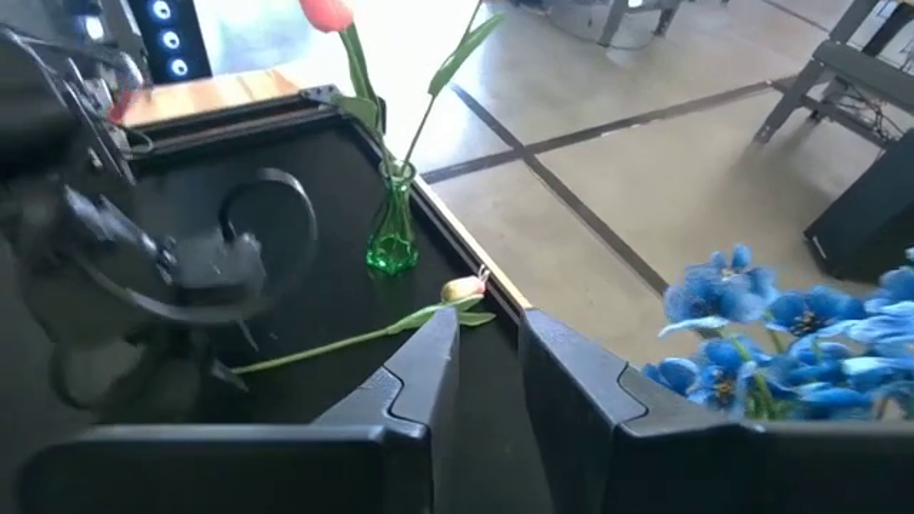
the green vase at (387, 247) forward distance from tips along the gripper's pointing direction (cm) ... 39.6
the green vase at (387, 247) sideways correction (cm) ... left: 8.6
